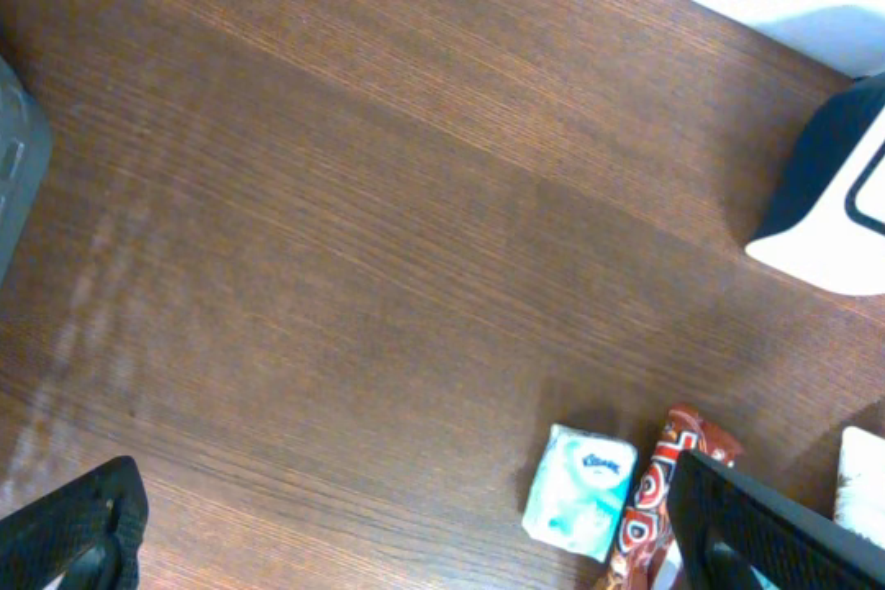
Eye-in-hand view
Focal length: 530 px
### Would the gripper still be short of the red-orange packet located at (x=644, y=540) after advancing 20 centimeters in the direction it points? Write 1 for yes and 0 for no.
0

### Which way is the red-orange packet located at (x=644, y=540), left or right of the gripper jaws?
For the red-orange packet located at (x=644, y=540), it's right.

